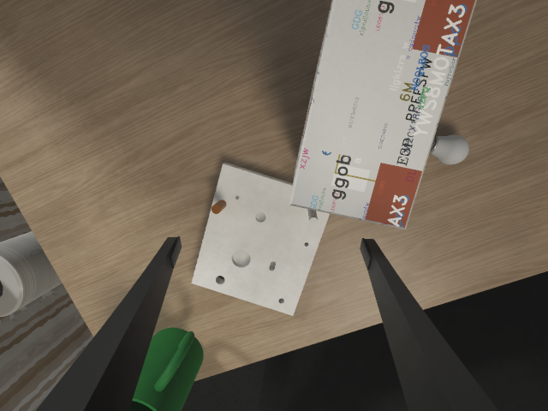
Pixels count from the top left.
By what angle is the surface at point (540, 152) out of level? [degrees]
0 degrees
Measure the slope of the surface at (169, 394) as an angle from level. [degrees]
90 degrees
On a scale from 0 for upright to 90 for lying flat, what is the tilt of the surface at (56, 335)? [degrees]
0 degrees
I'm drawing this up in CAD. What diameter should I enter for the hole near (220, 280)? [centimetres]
1.1 centimeters
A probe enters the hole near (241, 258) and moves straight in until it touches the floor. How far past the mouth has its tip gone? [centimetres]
0.7 centimeters
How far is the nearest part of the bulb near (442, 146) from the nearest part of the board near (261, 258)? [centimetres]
9.3 centimeters
